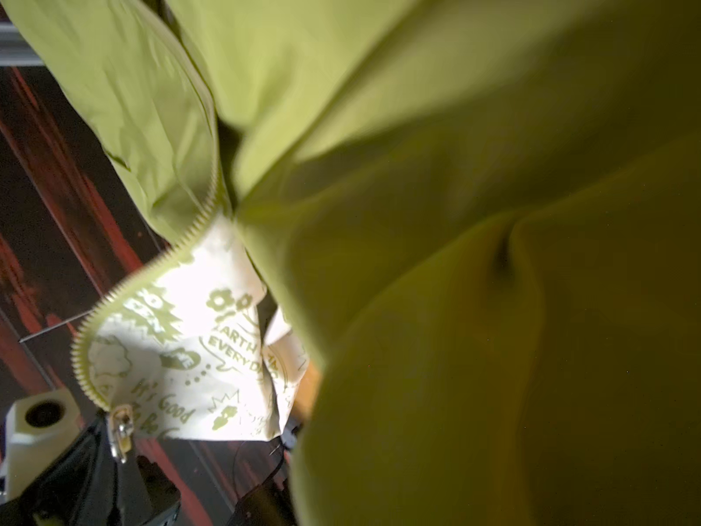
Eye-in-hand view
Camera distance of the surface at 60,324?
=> That's 22.6 in.
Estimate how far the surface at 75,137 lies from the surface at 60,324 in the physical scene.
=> They're about 12.5 in apart.
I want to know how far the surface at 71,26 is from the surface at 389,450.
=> 15.7 in
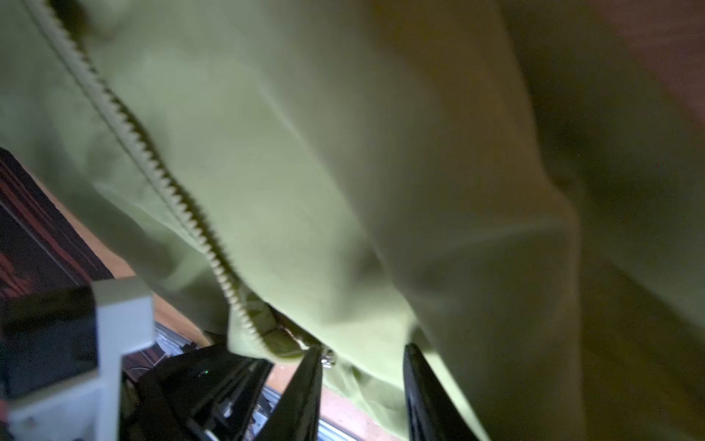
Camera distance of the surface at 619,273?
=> That's 2.7 in.
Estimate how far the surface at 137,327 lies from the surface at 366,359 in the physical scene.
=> They're about 4.5 in apart.
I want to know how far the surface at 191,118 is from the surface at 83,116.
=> 1.9 in
